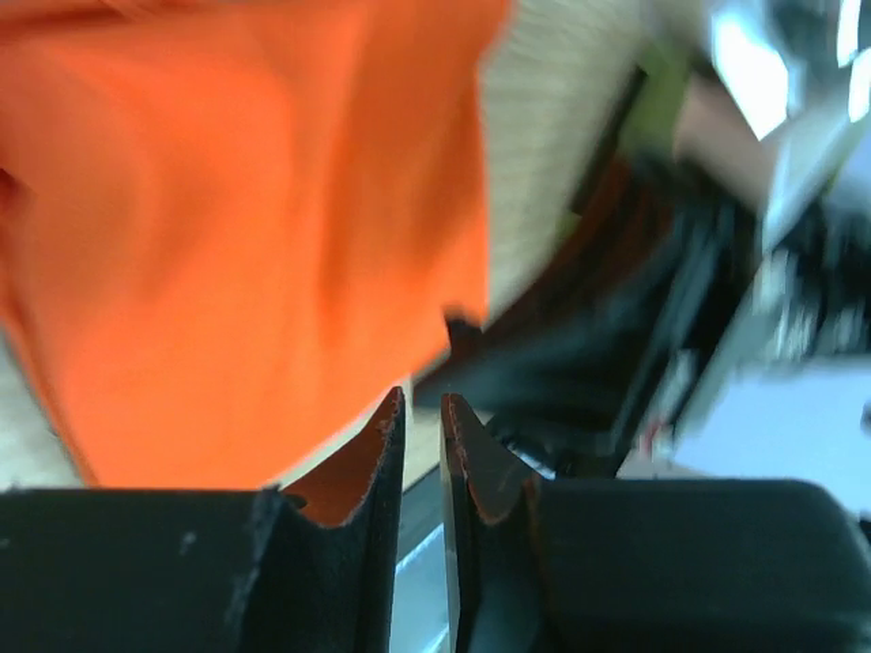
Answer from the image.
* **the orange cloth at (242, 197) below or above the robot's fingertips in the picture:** above
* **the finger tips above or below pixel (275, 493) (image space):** above
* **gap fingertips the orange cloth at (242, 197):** 4 in
